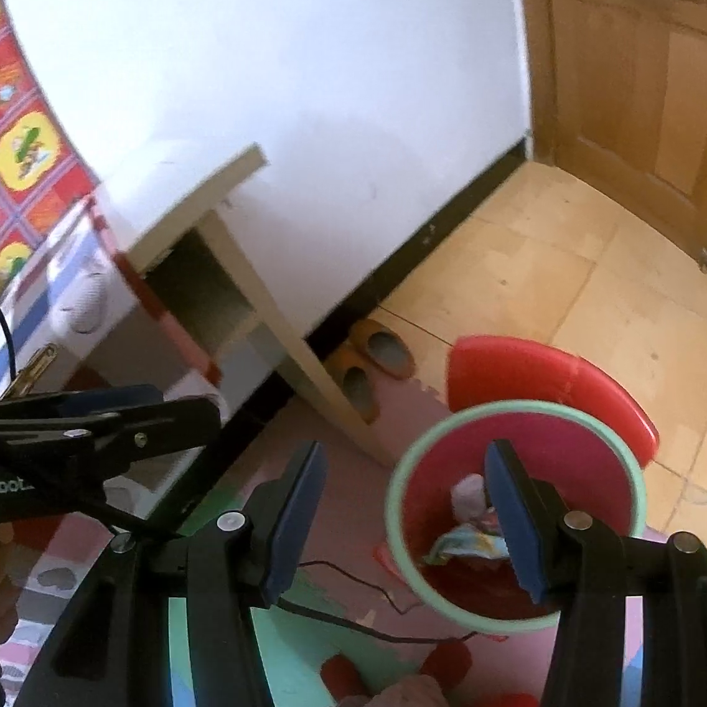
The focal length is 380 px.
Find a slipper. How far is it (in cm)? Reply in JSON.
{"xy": [377, 342], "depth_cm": 99.9}
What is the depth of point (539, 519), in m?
0.08
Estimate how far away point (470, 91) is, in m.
0.99
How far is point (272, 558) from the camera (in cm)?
6.9
